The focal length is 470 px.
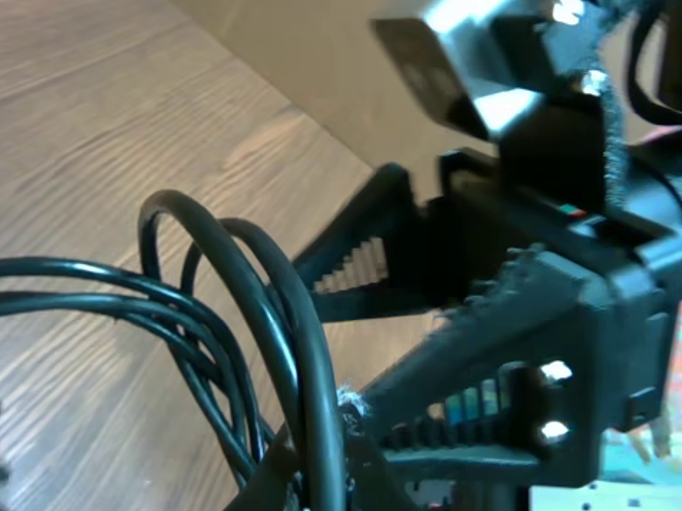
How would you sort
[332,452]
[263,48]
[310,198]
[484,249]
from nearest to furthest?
[332,452], [484,249], [310,198], [263,48]

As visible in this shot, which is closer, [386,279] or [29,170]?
[386,279]

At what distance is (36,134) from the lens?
19.00 inches

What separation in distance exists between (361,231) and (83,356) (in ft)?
1.064

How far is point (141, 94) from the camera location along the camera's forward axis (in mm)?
607

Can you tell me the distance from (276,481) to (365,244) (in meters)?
0.130

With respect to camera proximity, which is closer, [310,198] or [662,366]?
[662,366]

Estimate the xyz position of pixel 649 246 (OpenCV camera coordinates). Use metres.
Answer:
(0.074, -0.002, 0.113)

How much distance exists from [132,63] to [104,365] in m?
0.433

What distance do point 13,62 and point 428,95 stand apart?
57.2cm

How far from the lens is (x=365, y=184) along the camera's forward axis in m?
0.187

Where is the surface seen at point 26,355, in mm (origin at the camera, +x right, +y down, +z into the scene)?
(-253, 80, 367)

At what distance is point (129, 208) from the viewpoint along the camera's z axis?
1.641 ft

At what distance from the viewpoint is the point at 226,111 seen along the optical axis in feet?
2.260

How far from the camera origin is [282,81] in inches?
31.19

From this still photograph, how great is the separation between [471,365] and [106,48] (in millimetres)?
683

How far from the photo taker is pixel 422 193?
0.842 metres

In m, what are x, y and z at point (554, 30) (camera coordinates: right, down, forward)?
(0.048, -0.050, 0.104)

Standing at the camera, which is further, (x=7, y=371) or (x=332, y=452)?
(x=7, y=371)

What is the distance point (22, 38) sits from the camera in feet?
1.780

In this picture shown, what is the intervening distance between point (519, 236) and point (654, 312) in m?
0.037

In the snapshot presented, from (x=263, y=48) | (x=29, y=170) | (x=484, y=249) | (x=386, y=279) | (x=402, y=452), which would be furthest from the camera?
(x=263, y=48)

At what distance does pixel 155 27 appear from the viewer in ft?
2.302
